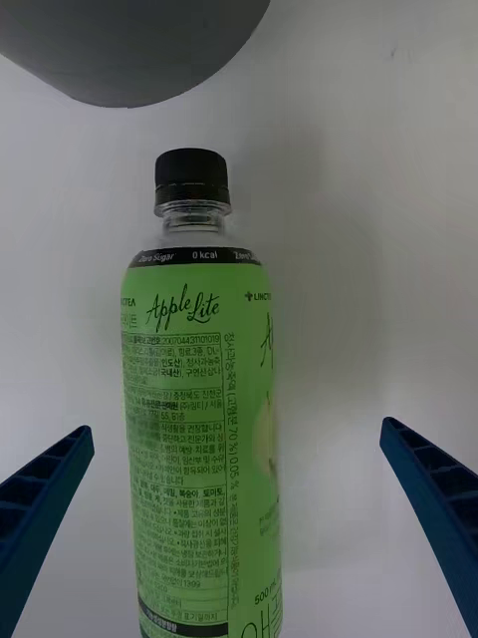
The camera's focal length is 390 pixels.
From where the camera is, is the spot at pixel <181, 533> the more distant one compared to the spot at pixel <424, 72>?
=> no
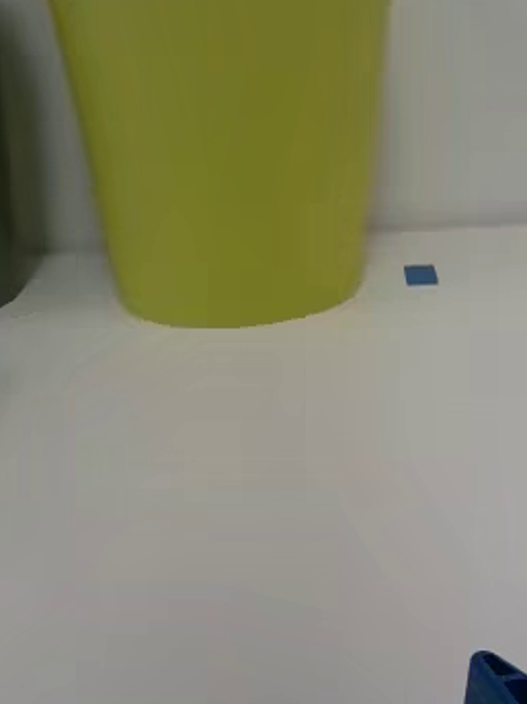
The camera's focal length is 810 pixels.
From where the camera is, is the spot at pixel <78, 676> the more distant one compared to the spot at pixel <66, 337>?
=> no
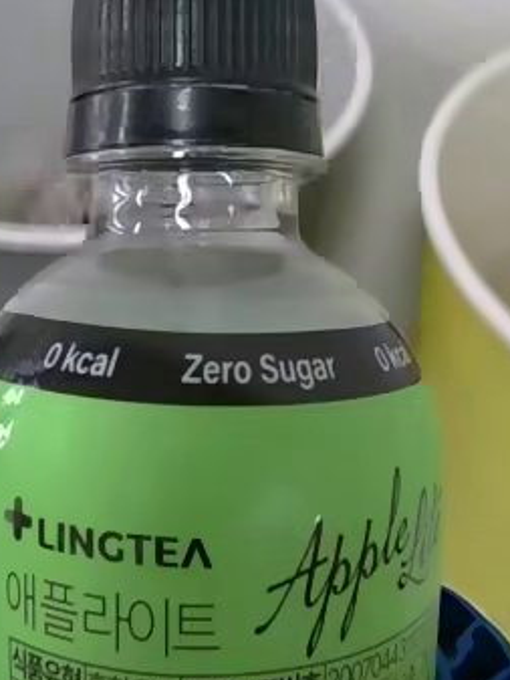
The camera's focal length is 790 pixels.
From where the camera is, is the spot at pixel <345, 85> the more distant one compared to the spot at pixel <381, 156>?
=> no
